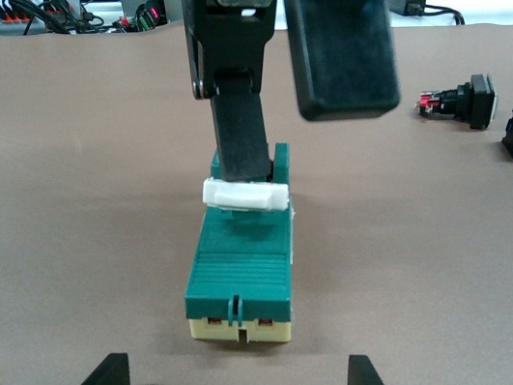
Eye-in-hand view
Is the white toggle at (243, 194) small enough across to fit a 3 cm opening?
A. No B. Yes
B.
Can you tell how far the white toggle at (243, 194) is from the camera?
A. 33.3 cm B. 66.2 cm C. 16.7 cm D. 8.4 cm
C.
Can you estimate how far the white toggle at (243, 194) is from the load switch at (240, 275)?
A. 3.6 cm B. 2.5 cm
A.
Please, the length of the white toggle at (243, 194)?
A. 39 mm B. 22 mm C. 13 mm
A.
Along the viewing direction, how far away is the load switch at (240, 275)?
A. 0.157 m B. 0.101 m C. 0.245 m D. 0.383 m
A.
